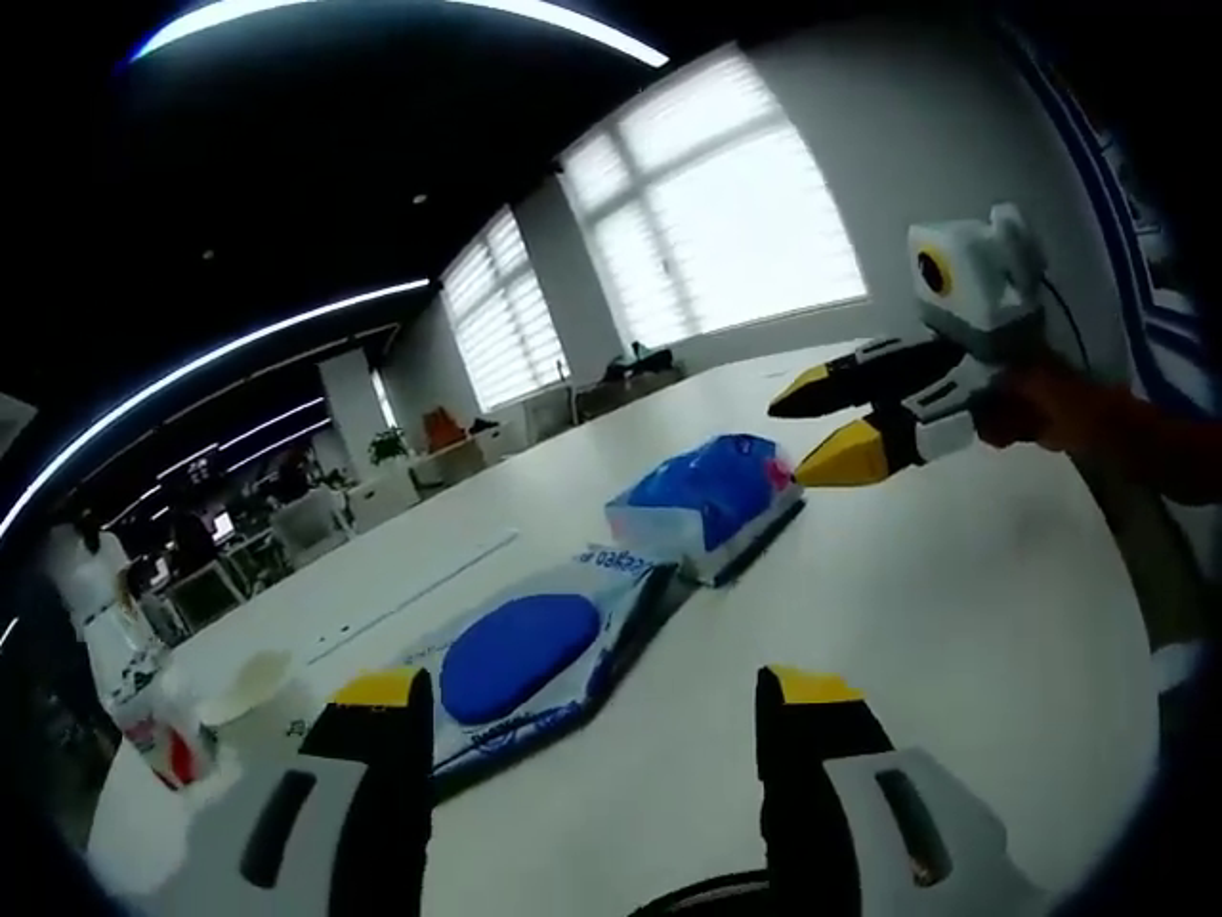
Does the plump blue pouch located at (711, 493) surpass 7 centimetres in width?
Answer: Yes
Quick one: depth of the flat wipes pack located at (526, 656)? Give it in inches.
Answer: 8.5 inches
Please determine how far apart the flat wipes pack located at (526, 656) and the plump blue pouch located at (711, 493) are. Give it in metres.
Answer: 0.156 metres
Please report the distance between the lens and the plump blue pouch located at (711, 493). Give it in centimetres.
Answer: 26.3 centimetres
